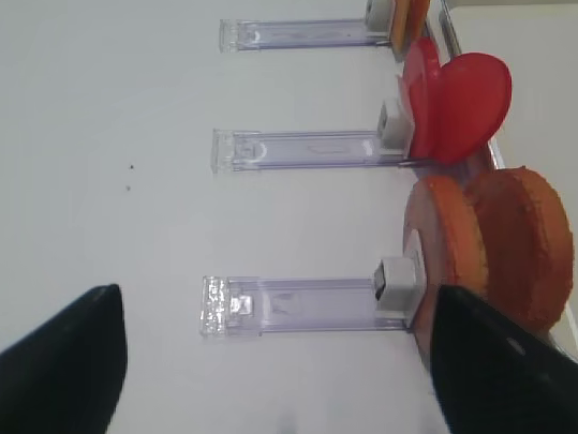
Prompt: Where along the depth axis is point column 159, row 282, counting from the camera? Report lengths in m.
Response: 0.348m.

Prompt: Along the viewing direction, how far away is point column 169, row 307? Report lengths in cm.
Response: 33.9cm.

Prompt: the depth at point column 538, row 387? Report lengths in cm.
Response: 8.0cm.

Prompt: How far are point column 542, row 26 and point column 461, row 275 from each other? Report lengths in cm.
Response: 34.6cm.

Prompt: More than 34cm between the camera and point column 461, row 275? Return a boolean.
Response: False

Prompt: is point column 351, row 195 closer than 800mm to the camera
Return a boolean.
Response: True

